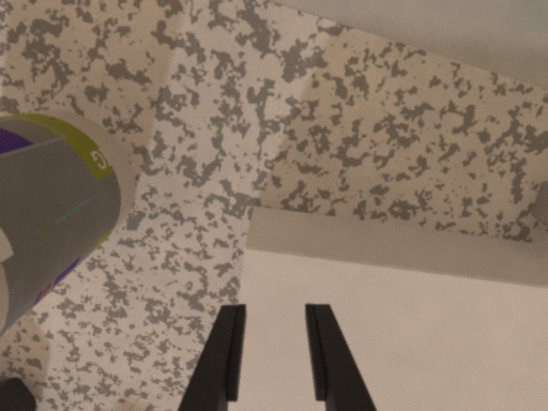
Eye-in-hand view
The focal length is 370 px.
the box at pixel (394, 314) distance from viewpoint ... 134 millimeters.
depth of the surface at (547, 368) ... 140 millimeters.
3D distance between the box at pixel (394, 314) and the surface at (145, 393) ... 150 millimeters.
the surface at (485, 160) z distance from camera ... 156 millimeters.
